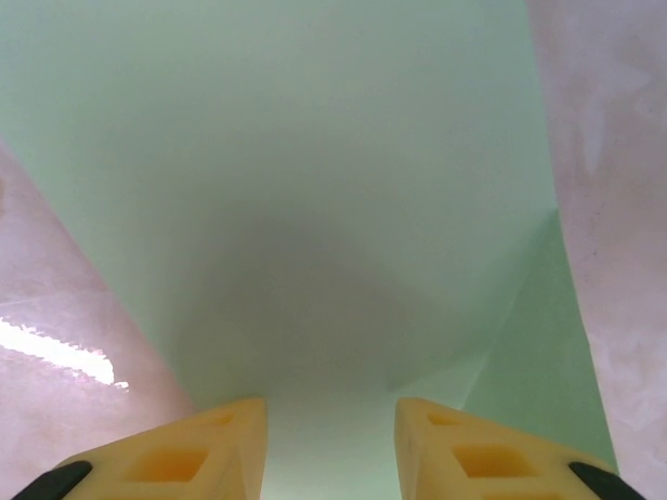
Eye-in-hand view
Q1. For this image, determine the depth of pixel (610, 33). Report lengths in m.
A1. About 0.095 m.

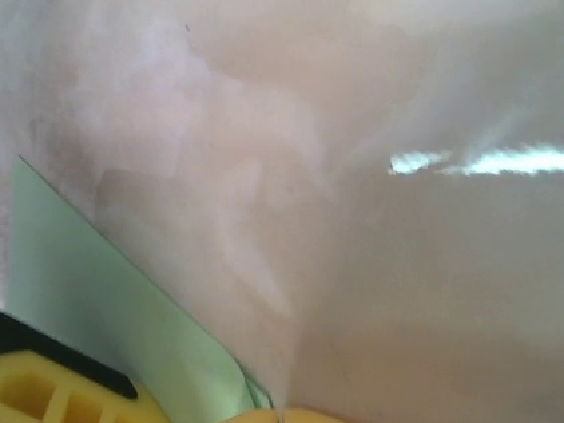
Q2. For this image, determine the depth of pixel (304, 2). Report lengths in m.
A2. About 0.075 m.

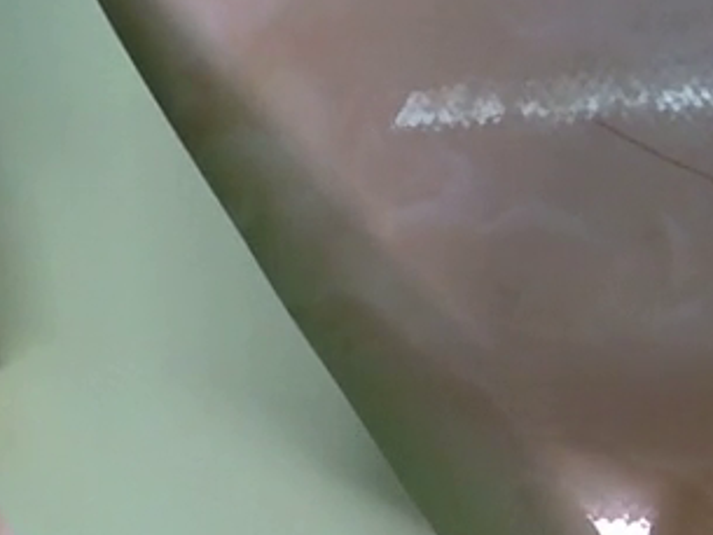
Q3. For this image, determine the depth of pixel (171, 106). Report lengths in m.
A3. About 0.123 m.

